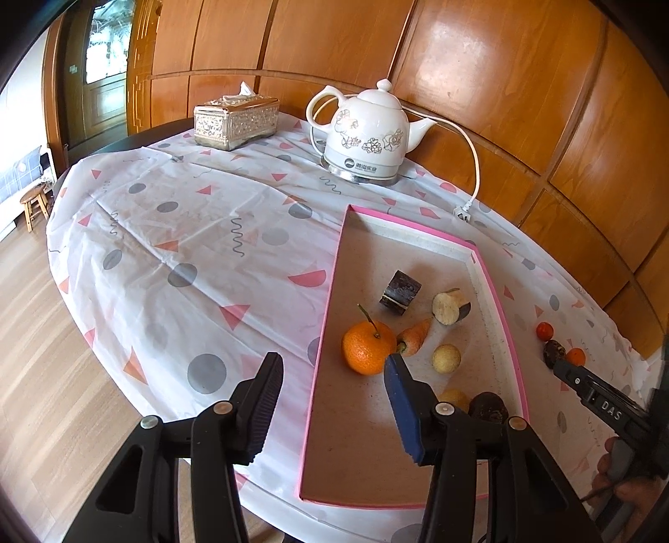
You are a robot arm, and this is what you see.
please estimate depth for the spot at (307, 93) 19.7 in.
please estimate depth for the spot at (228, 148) 16.7 in.
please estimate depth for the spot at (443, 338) 9.0 in.
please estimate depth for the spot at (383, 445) 6.0 in.
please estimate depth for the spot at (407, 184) 18.4 in.
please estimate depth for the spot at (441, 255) 12.6 in.
